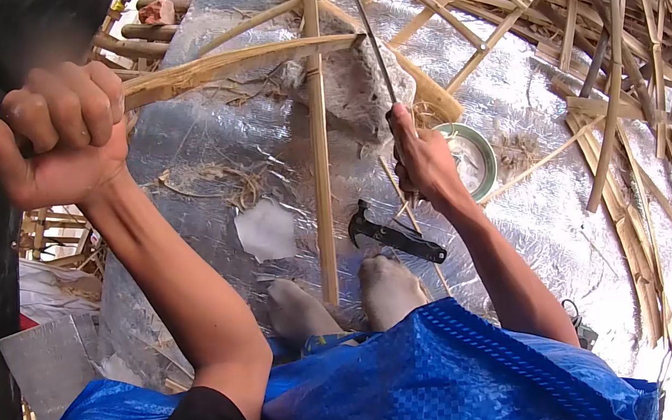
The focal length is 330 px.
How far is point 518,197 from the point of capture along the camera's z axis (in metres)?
0.494

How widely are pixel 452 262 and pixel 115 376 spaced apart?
77.1cm

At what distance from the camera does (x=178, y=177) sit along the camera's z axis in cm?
57.6

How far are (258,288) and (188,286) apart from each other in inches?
11.65

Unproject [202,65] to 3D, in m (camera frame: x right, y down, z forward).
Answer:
(-0.104, -0.115, 0.230)

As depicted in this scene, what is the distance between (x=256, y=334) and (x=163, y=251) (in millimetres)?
141

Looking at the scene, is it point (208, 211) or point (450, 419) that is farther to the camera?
point (208, 211)

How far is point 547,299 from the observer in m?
0.298

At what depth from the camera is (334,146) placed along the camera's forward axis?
0.540 m

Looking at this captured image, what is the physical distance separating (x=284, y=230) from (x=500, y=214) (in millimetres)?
357

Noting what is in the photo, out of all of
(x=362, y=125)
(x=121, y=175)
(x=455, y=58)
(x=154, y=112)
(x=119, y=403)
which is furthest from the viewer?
(x=154, y=112)

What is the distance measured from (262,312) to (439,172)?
38.5 centimetres

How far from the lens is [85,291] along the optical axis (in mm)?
1068

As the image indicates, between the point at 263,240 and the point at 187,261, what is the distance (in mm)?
278

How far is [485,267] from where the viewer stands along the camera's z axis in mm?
342

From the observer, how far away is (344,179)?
1.749 feet

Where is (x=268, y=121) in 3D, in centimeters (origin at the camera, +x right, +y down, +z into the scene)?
(-11.6, -15.4, 55.7)

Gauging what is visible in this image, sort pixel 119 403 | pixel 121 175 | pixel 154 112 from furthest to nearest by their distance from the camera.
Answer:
1. pixel 154 112
2. pixel 119 403
3. pixel 121 175

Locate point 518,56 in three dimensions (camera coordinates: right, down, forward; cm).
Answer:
(34.1, -28.4, 50.1)

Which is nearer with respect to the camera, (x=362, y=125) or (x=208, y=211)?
(x=362, y=125)

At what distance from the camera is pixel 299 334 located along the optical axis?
51.0 centimetres

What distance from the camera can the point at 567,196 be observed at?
0.480 metres
